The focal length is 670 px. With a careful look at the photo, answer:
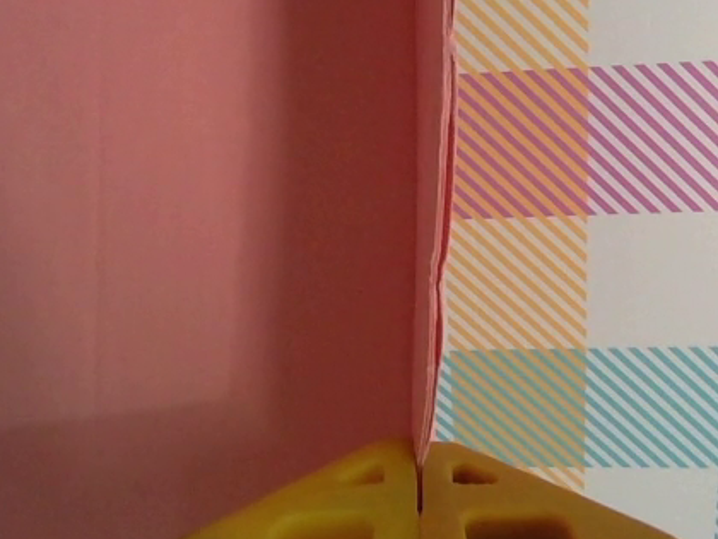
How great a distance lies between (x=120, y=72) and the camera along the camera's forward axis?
11.7cm

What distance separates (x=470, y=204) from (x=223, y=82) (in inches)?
11.61

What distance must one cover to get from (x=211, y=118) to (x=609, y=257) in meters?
0.326

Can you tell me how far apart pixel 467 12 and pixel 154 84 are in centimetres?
28.8

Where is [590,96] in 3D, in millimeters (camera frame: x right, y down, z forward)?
(131, -98, 365)

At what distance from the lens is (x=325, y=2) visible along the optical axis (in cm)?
11.9

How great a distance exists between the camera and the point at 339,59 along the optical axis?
12.0 centimetres

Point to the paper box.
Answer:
(125, 158)

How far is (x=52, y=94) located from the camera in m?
0.116

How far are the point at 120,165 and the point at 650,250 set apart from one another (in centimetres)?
34.4

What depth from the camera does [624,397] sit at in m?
0.421

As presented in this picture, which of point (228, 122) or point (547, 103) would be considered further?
point (547, 103)

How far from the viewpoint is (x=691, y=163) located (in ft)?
1.201

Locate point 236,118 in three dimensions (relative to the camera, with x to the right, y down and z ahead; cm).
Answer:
(-2.2, -2.7, 12.0)

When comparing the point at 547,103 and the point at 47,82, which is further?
the point at 547,103

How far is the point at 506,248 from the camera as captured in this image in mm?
403

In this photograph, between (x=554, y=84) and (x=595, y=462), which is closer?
(x=554, y=84)

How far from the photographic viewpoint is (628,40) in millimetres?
352
